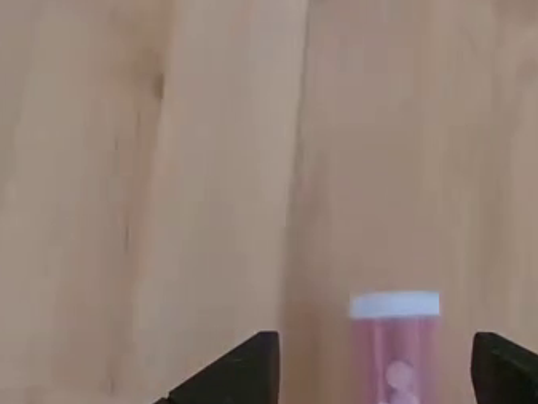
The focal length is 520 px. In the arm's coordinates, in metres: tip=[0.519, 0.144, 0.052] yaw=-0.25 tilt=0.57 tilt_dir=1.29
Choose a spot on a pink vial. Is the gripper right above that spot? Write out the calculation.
Pink vial: at (396, 403)
Going straight down, the gripper lands at: (365, 357)
Gap right in the picture ≈ 0.010 m
Gap up in the picture ≈ -0.014 m
Picture right, in the arm's axes = (cos(yaw), sin(yaw)) = (cos(-0.25), sin(-0.25)) = (0.969, -0.247)
Picture up, in the arm's axes = (-sin(yaw), cos(yaw)) = (0.247, 0.969)
Move = gap right * picture right + gap up * picture up = 0.010 * (0.969, -0.247) + (-0.014) * (0.247, 0.969) = (0.006, -0.016) m
Goal = tip + move = (0.519, 0.144) + (0.006, -0.016) = (0.525, 0.128) m
Distance to move = sqrt(0.006^2 + (-0.016)^2) = 0.017 m
Lined up (within 0.02 m)? 0.017 < 0.02, so yes
